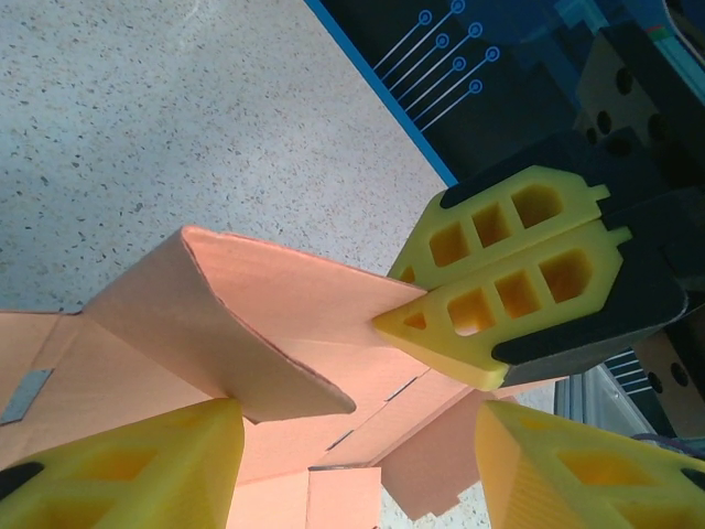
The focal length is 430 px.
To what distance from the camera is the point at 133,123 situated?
27.6cm

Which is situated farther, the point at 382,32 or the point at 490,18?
the point at 382,32

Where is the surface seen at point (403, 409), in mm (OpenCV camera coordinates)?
(25, 70, 206)

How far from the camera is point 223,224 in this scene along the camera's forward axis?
0.290m

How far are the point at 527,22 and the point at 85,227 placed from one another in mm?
529

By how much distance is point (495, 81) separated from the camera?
55.6 cm

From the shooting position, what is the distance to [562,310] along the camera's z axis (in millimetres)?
95

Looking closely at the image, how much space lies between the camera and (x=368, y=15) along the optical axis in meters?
0.580

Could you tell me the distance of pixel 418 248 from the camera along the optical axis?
0.388ft

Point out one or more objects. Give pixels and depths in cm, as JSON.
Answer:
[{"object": "raised panel", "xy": [308, 303], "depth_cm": 9.9}]

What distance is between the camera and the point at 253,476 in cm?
19.9

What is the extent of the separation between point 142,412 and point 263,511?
0.409 feet

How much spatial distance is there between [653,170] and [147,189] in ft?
0.839

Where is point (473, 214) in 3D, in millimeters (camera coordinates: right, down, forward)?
(32, -13, 113)

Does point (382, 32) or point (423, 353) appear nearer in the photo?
point (423, 353)

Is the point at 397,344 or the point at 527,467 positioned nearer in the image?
the point at 527,467

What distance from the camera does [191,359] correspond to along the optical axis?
0.082 m

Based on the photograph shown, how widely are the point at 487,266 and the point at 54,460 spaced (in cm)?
9.4
